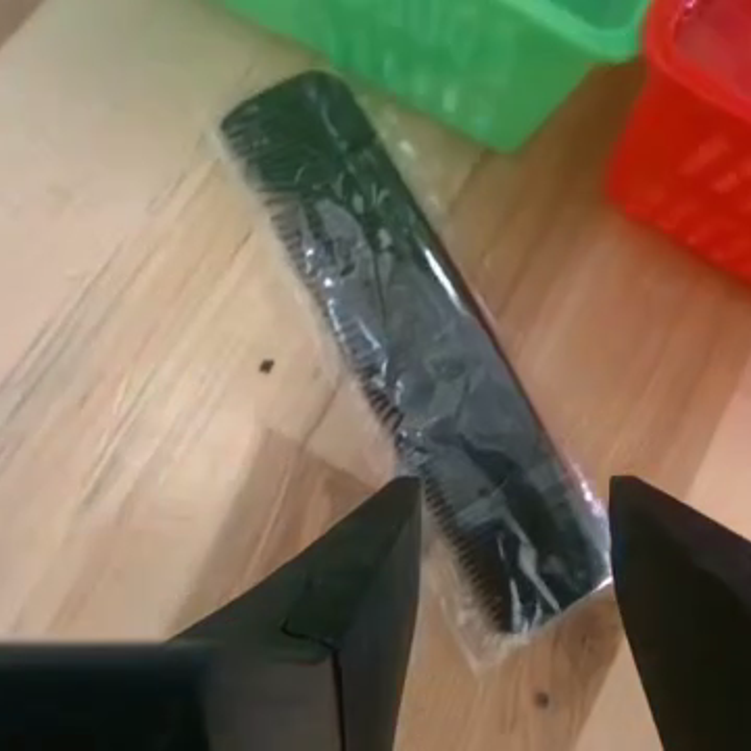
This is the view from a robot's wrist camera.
Query: Please, the length of the black comb at 512,507 in mm?
Result: 127 millimeters
